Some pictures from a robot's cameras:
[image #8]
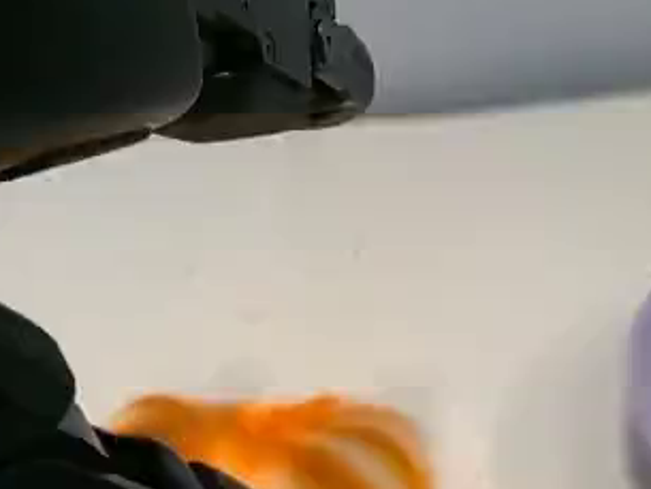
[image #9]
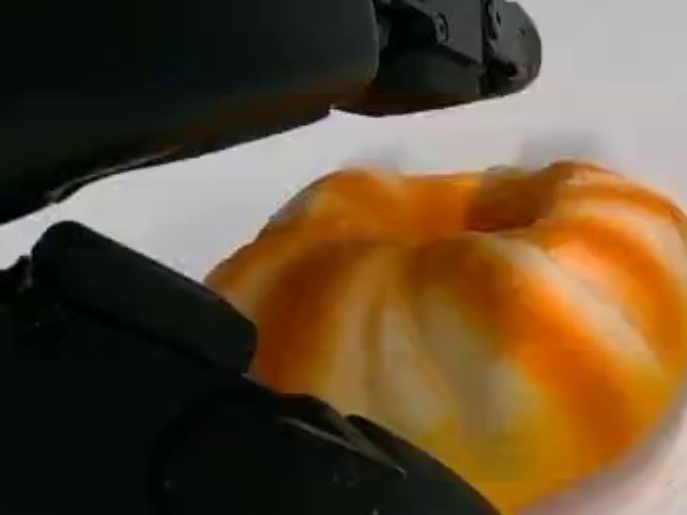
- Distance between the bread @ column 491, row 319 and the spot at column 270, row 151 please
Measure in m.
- about 0.170 m
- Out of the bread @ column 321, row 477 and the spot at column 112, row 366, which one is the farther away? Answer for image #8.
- the spot at column 112, row 366
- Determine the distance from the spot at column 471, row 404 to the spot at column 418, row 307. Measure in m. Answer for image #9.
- about 0.019 m
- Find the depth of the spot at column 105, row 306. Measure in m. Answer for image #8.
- about 0.380 m
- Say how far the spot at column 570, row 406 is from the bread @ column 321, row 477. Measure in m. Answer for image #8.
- about 0.119 m
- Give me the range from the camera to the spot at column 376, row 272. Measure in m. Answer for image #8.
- about 0.373 m
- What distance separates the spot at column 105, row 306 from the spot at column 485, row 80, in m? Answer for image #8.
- about 0.260 m
